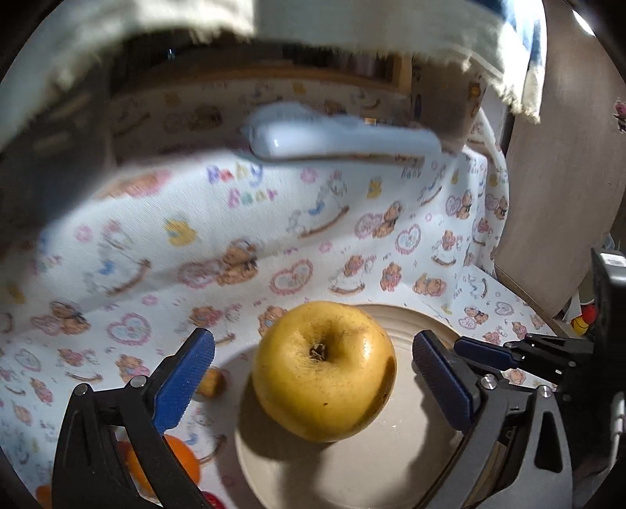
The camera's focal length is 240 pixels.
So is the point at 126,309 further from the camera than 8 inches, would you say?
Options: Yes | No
No
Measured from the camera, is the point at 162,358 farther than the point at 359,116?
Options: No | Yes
No
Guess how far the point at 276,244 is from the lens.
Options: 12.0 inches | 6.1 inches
6.1 inches
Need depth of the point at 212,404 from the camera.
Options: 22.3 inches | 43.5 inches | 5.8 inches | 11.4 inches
5.8 inches
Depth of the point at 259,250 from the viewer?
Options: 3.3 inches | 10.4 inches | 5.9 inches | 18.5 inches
5.9 inches
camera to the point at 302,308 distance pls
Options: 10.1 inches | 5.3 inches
5.3 inches
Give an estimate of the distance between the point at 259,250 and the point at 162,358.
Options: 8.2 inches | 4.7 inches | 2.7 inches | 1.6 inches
4.7 inches
